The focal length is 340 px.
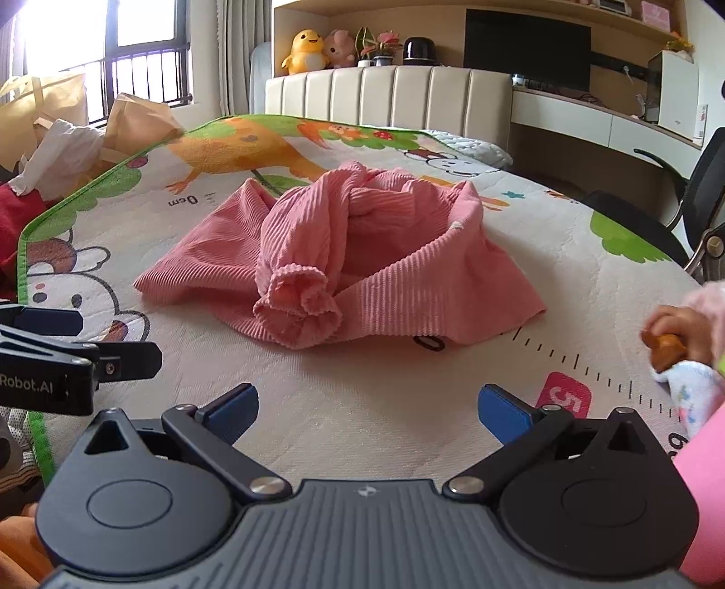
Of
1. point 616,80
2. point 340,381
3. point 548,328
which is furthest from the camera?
point 616,80

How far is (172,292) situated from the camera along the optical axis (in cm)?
25.9

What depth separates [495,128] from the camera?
46.88 inches

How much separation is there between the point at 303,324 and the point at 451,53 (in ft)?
6.432

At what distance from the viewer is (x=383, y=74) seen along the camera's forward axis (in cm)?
130.8

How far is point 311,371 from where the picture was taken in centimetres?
21.4

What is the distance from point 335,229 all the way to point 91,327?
22.7cm

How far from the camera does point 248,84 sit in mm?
2102

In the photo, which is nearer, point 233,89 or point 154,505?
point 154,505

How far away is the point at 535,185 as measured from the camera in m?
0.624

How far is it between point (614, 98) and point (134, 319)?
6.548 feet

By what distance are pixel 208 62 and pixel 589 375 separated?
9.281ft

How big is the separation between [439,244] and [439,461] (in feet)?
0.450

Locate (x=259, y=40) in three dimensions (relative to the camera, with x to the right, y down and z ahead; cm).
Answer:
(-84.6, -214.3, 196.4)

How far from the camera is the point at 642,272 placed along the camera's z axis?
0.324 meters

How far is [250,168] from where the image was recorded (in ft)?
1.692

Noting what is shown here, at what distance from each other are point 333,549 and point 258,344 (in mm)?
203

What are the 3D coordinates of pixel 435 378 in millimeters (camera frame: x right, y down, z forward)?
(44, 42, 211)

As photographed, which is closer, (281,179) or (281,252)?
(281,252)

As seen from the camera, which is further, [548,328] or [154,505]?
[548,328]

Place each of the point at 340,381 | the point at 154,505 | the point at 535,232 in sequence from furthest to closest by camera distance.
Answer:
the point at 535,232 → the point at 340,381 → the point at 154,505

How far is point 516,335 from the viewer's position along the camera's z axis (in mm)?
243

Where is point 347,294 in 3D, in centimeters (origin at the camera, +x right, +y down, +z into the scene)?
(-1.2, -1.1, 21.5)
